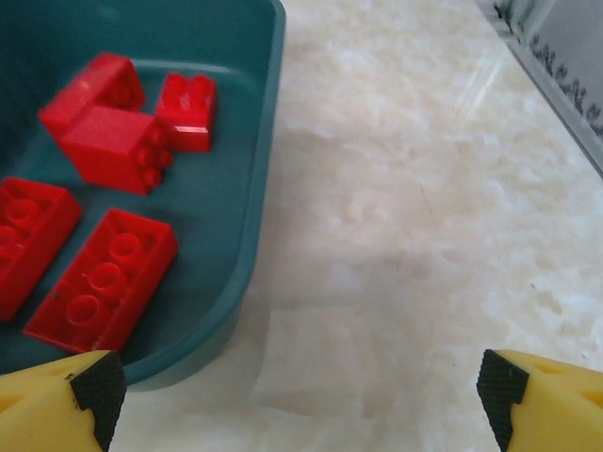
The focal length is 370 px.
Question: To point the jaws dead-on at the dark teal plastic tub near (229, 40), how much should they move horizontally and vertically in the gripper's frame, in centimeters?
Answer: 4.9 centimetres to the left, then 8.0 centimetres up.

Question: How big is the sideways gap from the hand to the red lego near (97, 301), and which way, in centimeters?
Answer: 8.6 centimetres to the left.

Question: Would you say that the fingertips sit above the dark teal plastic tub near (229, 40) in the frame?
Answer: No.

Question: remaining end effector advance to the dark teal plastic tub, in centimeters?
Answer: About 21.4 centimetres.

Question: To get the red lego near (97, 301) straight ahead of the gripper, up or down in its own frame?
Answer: Down.

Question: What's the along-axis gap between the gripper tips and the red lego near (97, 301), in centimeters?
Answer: About 5.8 centimetres.

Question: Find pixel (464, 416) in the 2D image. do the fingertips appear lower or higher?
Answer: Higher.

